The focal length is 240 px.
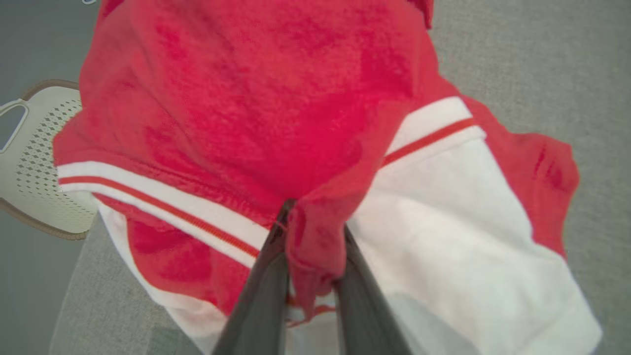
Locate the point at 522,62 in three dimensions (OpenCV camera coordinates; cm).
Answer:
(13.5, -7.1, 15.0)

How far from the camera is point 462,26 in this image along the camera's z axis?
16.2 centimetres

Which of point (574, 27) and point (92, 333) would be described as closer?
point (92, 333)

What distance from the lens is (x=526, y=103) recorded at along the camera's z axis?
14.0 cm

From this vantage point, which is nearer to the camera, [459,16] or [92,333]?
[92,333]

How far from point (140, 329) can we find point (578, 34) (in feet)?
1.093

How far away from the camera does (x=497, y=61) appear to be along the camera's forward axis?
151mm

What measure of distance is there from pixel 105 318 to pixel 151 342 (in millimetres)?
29

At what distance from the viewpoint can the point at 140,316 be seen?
0.121 meters

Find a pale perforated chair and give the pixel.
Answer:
[44,167]

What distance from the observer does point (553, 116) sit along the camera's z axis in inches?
5.40

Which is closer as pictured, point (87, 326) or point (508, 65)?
point (87, 326)

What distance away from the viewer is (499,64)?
15.0cm

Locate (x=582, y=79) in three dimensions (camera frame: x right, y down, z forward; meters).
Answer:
(0.173, -0.060, 0.146)

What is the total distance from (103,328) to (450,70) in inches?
9.69

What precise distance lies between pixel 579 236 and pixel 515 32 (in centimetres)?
13.7

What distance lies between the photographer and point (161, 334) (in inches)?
4.71

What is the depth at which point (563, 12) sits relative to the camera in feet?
0.552
